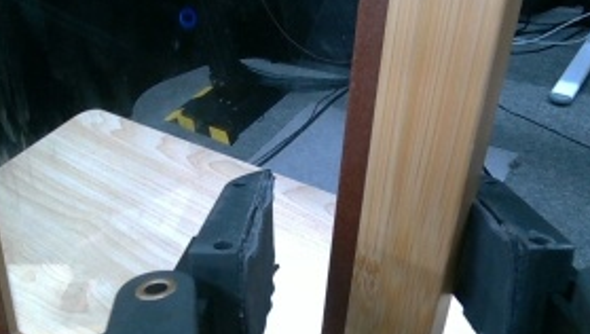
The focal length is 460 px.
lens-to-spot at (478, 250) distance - 3.0 inches
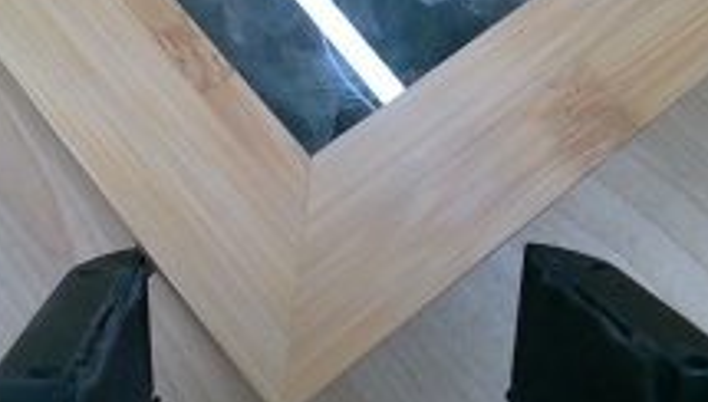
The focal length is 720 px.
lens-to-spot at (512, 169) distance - 3.8 inches
